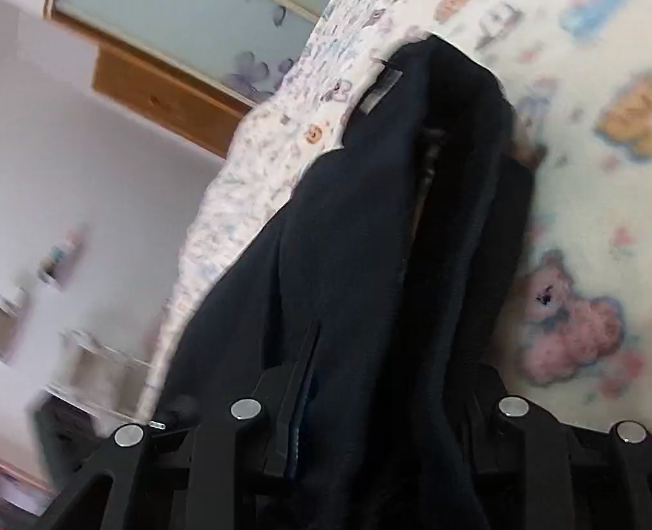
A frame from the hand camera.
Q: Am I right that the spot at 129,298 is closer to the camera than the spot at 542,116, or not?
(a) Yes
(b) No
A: (b)
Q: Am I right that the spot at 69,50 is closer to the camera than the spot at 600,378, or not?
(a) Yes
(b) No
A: (b)
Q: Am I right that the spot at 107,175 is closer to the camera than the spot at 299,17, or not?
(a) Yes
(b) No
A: (b)
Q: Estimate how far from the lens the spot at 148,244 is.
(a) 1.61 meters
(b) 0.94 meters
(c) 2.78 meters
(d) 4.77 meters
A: (c)
